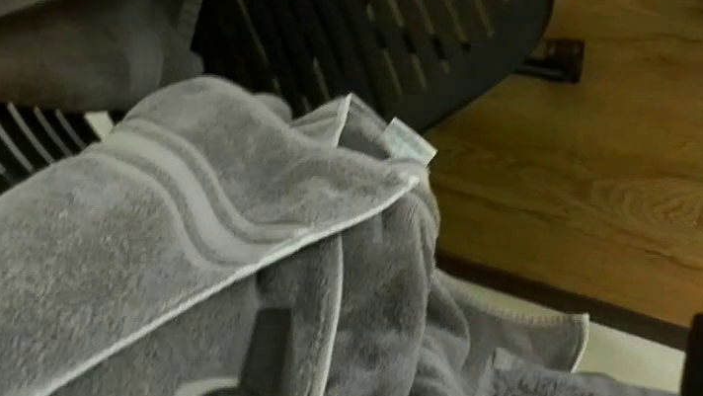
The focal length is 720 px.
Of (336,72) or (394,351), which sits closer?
(394,351)

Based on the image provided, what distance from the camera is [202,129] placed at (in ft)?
1.556

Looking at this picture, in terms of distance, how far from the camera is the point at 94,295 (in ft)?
1.056

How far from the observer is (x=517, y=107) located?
123.8cm

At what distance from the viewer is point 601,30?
1166 mm

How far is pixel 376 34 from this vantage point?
0.758m

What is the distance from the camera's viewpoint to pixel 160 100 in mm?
511

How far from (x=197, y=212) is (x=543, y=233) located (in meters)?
0.973

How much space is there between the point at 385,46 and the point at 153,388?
1.661ft

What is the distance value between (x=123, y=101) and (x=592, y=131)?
78.1 cm

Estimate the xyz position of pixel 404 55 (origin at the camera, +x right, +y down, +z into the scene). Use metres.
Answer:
(0.054, -0.144, 0.748)

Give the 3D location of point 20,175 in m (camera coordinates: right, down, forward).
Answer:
(-0.284, -0.019, 0.630)

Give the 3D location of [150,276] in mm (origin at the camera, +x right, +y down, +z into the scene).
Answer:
(-96, 37, 345)

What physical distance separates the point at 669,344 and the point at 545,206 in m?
0.302

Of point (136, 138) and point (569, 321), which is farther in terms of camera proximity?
point (569, 321)

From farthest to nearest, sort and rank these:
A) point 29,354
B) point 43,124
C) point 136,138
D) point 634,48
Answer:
point 634,48 > point 43,124 > point 136,138 > point 29,354

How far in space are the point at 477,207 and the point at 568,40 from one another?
323 mm

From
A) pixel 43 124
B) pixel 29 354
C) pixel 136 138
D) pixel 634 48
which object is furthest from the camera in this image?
pixel 634 48

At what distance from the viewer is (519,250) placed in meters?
1.298

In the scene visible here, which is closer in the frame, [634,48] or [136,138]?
[136,138]

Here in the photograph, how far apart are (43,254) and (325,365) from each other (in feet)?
0.488

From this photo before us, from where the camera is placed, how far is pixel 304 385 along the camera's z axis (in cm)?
37.0

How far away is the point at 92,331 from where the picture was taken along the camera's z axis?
0.308 metres
